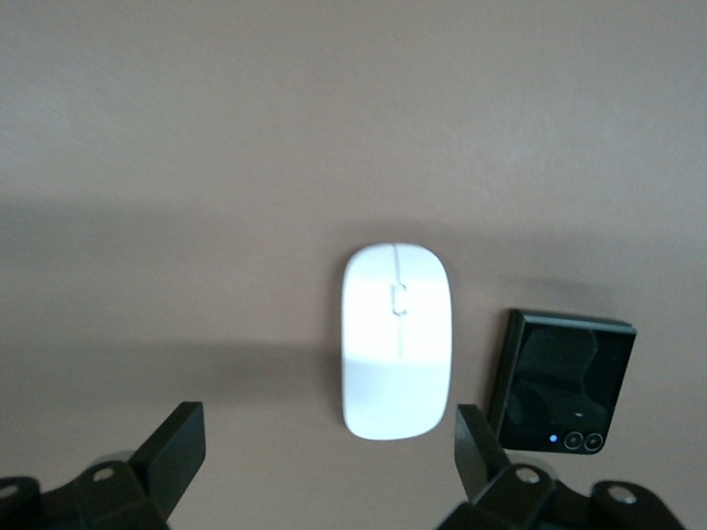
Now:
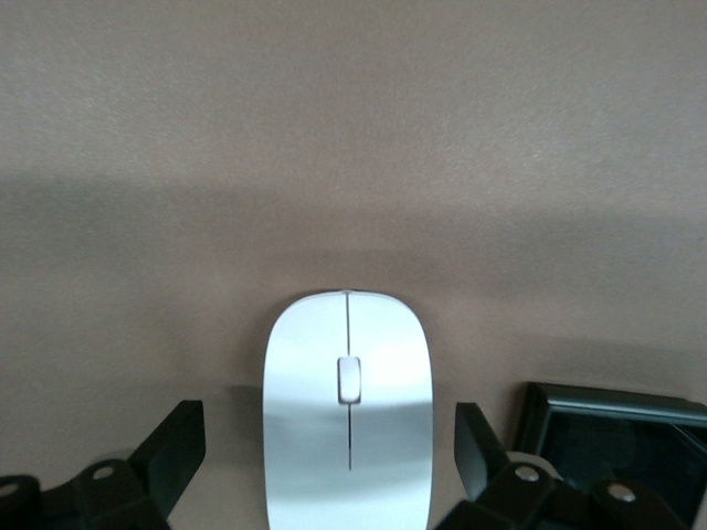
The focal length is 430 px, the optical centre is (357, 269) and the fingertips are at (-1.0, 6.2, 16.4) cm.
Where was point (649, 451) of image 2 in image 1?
[589, 347]
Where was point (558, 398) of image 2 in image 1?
[530, 315]
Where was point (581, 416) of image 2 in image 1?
[544, 325]
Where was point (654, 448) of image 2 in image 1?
[593, 346]
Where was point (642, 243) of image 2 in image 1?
[582, 214]
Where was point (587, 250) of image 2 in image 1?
[547, 219]
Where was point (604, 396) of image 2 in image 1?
[560, 315]
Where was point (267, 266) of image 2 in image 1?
[339, 229]
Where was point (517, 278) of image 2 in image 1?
[502, 238]
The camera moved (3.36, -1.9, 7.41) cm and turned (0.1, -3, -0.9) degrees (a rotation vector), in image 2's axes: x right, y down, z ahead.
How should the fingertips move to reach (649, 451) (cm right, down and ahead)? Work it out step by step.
In image 1: (589, 347)
Lens distortion: small
With the camera's turn undone = (589, 347) rotated by (-0.1, 3, 0.9) degrees = (618, 354)
Disparity in y = 354 − 451 = -97 px
Pixels from centre = 354 − 269 = 85 px
Depth = (focal length × move down − pixels from centre × move ahead) / disparity = (430 × (-1.9) − 85 × 7.41) / (-97) = (-817 − 629.85) / (-97) = -1446.85 / (-97) = 14.9 cm
Right of the camera ≈ 10.3 cm
Down from the camera ≈ 6.4 cm
Offset = (right, down, depth) − fingertips = (10.3, 6.4, 14.9) − (-1.0, 6.2, 16.4) = (11.3, 0.2, -1.5) cm
Would closing now pinch that exact spot? no
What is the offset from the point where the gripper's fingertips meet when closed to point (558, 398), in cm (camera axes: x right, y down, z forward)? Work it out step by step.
In image 1: (530, 315)
Lens distortion: small
With the camera's turn undone = (530, 315) rotated by (-0.1, 3, 0.9) degrees = (556, 320)
Disparity in y = 320 − 398 = -78 px
Pixels from centre = 320 − 269 = 51 px
Depth = (focal length × move down − pixels from centre × move ahead) / disparity = (430 × (-1.9) − 51 × 7.41) / (-78) = (-817 − 377.91) / (-78) = -1194.91 / (-78) = 15.3 cm
Right of the camera = (x − centre x) × depth / focal length = (558 − 357) × 15.3 / 430 = 7.2 cm
Down from the camera = (y − centre y) × depth / focal length = (398 − 269) × 15.3 / 430 = 4.6 cm
Offset = (right, down, depth) − fingertips = (7.2, 4.6, 15.3) − (-1.0, 6.2, 16.4) = (8.2, -1.6, -1.1) cm
Would closing now pinch that exact spot? no
